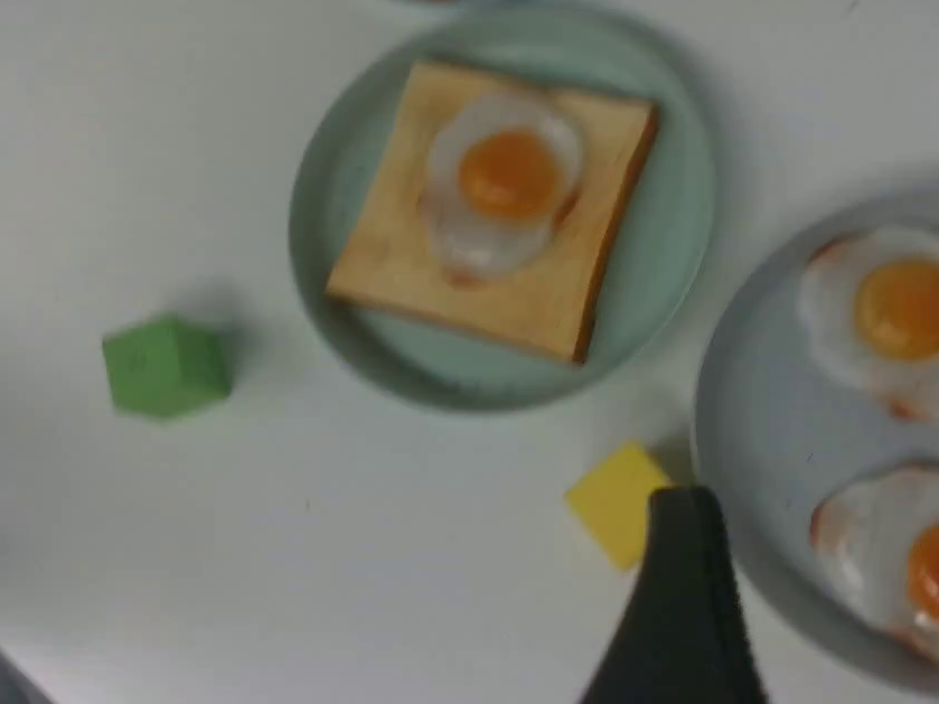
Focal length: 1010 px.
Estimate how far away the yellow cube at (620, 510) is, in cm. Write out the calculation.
Real span ≈ 3.5 cm
Opposite edges: (591, 534), (666, 475)
Apparent span = √((666 − 591)² + (534 − 475)²) = 95 px
Depth = focal length × real span / apparent span = 1010 × 3.5 / 95 = 37.2 cm
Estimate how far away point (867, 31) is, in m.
0.43
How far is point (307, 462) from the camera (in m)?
0.44
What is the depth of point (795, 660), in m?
0.37
